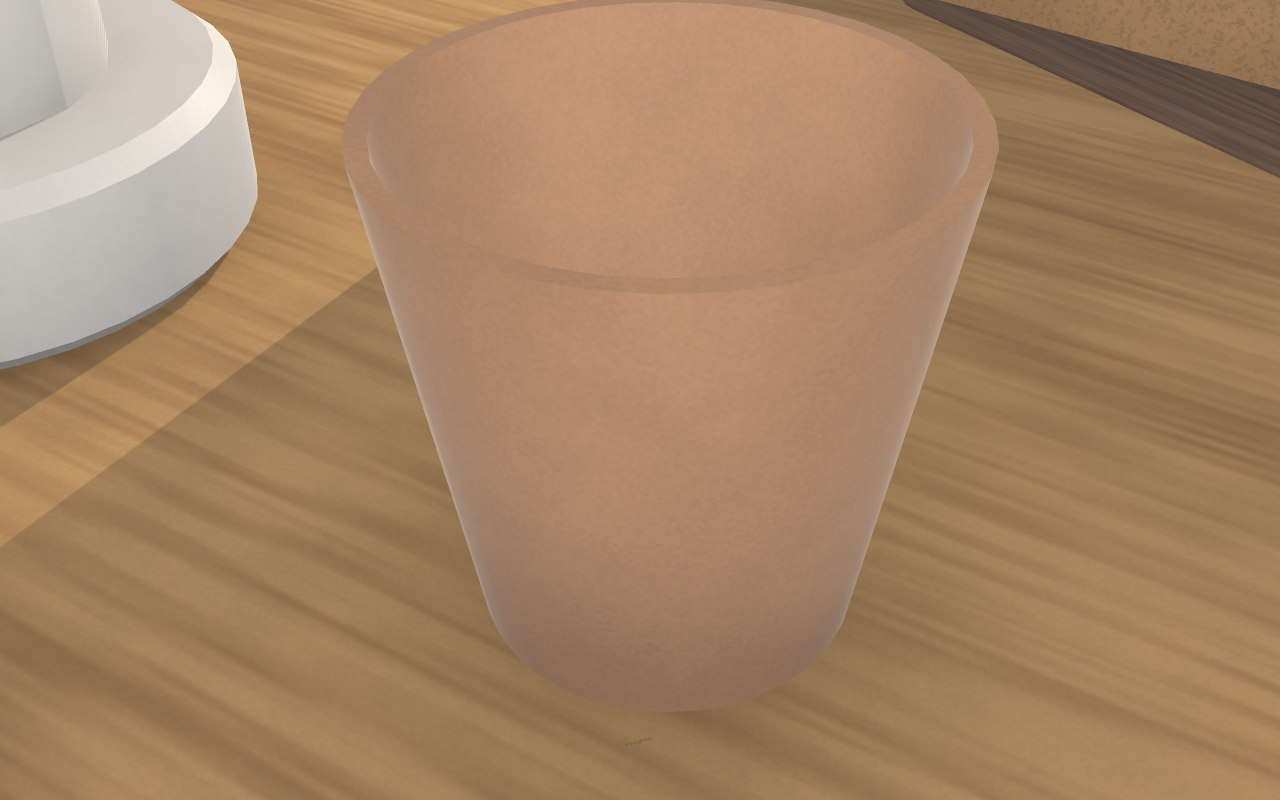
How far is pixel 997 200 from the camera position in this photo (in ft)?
1.06

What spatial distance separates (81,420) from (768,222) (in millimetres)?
127

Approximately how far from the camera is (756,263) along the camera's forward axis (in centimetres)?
23.0

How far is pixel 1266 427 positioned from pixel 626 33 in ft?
0.43

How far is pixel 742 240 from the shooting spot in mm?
230

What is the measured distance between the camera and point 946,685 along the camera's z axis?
0.699 ft

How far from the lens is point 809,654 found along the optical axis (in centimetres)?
21.3

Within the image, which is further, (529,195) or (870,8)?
(870,8)

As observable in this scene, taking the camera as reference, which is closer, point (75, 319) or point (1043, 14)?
point (75, 319)

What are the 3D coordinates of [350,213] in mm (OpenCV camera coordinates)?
(-62, -40, 322)

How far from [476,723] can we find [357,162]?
80 millimetres

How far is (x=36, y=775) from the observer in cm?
20.2

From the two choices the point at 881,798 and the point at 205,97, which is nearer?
the point at 881,798

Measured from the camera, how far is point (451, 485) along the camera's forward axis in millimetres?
203

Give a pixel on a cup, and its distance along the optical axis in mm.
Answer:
[669, 408], 166 mm

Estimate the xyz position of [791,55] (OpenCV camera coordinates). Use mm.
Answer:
(22, -49, 214)

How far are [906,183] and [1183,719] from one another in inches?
3.27

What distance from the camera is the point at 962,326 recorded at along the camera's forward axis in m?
0.28
